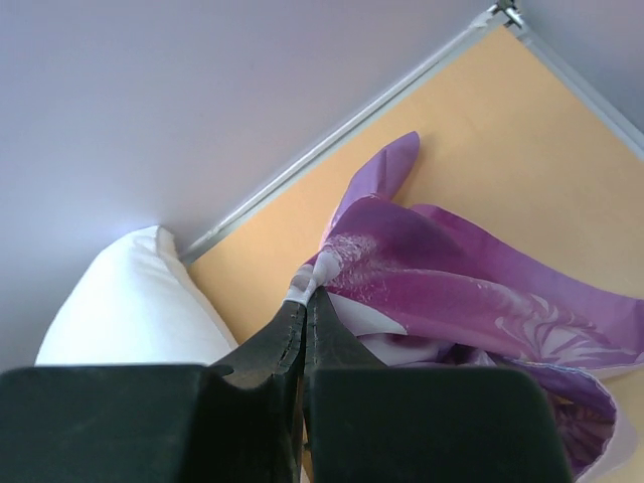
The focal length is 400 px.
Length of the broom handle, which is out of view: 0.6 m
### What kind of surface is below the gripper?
It is a flat, light tan, wood-like surface bordered by grey panels.

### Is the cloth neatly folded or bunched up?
Bunched up

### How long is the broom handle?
0.6 m

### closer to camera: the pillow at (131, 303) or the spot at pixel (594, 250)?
the spot at pixel (594, 250)

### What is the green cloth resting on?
The cloth is purple and white, not green, and it's on a tan surface.

